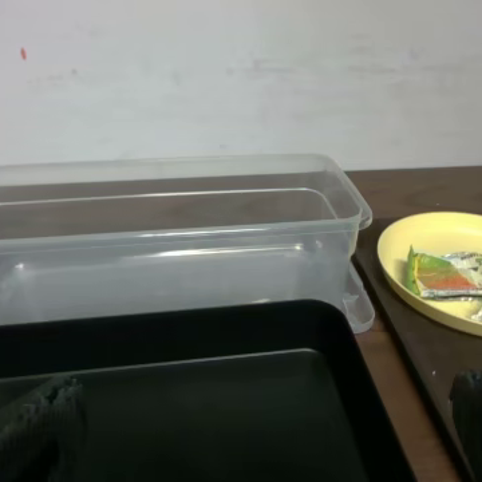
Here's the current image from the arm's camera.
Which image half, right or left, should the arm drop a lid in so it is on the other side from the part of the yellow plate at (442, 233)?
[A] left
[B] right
A
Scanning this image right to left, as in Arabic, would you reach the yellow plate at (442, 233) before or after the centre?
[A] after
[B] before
B
